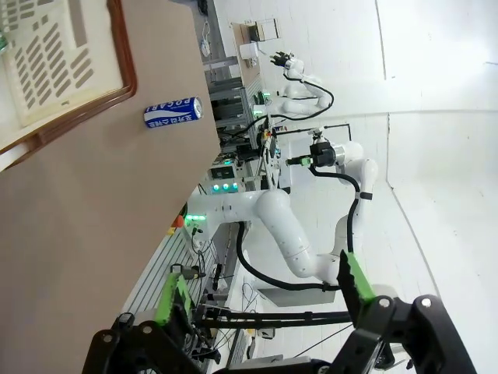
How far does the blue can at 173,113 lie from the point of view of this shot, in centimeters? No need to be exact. 59 centimeters
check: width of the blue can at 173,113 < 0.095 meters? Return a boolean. true
